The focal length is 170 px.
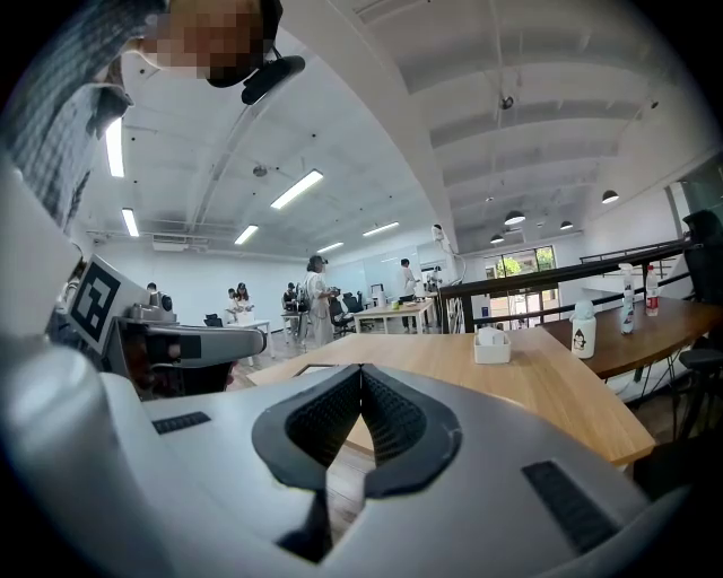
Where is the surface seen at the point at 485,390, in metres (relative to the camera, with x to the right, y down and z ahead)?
(0.330, 0.282, 0.361)

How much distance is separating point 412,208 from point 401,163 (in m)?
2.242

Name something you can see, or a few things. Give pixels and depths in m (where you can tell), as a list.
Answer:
- small white tissue holder [491,344]: 0.492 m
- bottle [584,330]

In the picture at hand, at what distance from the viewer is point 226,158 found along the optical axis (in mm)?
1970

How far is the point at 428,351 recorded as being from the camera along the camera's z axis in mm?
712

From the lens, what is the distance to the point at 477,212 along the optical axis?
203.73 inches

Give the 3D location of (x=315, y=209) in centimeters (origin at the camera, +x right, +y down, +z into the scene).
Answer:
(-141.0, -228.6, 475.7)

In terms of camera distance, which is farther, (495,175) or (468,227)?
(468,227)

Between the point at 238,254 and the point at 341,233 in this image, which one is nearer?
the point at 238,254

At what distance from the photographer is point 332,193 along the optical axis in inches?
162.63

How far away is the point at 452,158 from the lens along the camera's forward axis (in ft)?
9.914

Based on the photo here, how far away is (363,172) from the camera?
3.462 m

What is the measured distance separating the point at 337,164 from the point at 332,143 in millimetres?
557

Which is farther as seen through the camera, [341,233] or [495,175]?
[341,233]

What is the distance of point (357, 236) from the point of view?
6.173m

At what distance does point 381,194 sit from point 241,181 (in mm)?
3535

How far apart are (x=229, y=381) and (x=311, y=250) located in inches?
286.13

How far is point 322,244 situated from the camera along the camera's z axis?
22.015 ft
